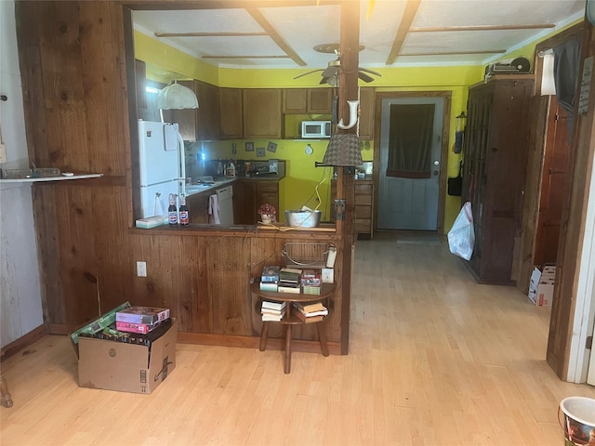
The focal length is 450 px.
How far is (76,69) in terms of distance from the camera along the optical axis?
296 centimetres

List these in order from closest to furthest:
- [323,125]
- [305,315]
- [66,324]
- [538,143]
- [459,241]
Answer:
[305,315] < [66,324] < [538,143] < [459,241] < [323,125]

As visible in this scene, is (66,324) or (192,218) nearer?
(66,324)

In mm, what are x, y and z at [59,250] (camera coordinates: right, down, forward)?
(-1673, 192, 3186)

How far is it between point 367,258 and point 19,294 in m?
3.54

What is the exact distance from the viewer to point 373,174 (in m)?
6.46

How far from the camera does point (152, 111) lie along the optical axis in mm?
4578

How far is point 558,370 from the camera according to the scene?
2766 mm

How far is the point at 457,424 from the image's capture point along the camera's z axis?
2.31 m

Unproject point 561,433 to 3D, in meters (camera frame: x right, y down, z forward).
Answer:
(1.29, 1.03, 2.22)

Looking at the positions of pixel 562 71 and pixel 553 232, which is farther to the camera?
pixel 553 232

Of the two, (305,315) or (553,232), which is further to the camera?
(553,232)

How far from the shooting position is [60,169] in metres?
3.07

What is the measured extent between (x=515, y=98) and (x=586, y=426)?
11.7 ft

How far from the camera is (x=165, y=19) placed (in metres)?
3.72

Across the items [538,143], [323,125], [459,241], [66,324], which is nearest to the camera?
[66,324]

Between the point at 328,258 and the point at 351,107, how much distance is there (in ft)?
3.11

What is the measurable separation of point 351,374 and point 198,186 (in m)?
2.84

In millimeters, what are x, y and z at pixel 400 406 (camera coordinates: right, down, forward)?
(558, 998, 2469)

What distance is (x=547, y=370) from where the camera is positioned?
112 inches

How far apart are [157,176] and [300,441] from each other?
212 cm

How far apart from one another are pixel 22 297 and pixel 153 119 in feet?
6.90

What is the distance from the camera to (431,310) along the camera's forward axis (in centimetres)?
380
